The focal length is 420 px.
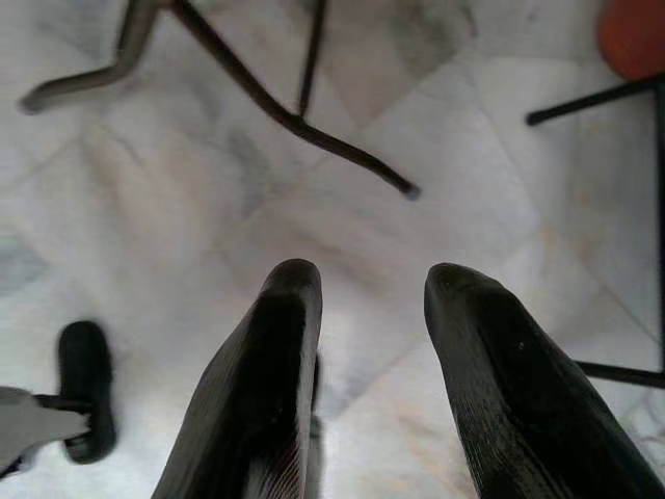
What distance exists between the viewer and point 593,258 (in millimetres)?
785

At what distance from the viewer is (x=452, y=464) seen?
0.646 meters

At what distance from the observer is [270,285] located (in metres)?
0.080

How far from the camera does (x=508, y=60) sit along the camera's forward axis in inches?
32.62

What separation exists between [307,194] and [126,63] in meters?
0.309

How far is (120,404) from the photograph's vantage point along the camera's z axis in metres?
0.611

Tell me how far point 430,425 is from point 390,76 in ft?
2.006

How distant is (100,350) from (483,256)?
618 mm

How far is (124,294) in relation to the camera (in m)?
0.631

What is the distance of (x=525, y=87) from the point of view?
0.823m

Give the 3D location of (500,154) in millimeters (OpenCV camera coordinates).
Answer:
(310, -169, 776)

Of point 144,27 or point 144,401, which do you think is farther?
point 144,401

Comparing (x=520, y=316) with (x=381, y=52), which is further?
(x=381, y=52)

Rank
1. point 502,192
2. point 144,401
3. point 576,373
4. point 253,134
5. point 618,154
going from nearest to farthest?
point 576,373 < point 144,401 < point 253,134 < point 502,192 < point 618,154

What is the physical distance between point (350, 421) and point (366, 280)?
0.218 m

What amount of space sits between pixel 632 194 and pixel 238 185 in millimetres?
764

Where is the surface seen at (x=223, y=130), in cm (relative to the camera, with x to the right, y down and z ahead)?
(-17.9, -18.8, 68.6)

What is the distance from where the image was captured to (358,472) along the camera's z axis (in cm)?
63.2

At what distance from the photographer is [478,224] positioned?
722mm

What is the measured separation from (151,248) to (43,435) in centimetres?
27.6

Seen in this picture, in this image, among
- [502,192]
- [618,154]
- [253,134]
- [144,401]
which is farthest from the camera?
[618,154]

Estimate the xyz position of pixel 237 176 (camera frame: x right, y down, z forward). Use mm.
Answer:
(-154, -111, 675)

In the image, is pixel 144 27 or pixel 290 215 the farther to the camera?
pixel 290 215
